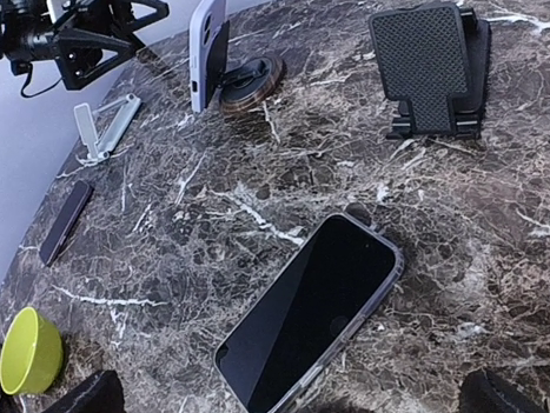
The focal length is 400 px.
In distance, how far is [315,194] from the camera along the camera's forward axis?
12.80 inches

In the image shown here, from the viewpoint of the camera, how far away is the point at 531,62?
0.260m

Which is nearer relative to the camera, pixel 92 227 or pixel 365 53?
pixel 365 53

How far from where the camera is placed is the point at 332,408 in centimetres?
22.8

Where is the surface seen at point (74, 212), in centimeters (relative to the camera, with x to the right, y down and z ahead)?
(-31.4, 1.1, 58.1)

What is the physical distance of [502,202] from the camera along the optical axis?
229mm

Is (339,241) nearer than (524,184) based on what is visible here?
No

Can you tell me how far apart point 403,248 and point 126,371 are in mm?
277

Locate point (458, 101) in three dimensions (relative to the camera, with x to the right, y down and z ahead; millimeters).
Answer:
(135, -77, 270)

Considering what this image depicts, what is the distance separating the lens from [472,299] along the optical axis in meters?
0.213

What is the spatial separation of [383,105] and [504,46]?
12.0 cm

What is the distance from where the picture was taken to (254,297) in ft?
1.011

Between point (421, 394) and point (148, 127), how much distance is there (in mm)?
518

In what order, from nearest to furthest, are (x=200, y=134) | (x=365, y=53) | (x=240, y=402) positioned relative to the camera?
1. (x=240, y=402)
2. (x=365, y=53)
3. (x=200, y=134)

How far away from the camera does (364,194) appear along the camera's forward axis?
0.974ft

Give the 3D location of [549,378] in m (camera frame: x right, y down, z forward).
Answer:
(0.142, 0.092, 0.165)

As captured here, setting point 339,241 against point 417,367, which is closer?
point 417,367

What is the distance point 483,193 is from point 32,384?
0.480 m

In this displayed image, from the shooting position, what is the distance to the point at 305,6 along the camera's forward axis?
50.3cm

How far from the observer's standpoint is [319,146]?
351 mm

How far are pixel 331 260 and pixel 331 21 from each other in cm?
31.3

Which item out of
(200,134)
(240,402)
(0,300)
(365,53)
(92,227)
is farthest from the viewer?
(0,300)

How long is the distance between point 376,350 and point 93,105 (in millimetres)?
831
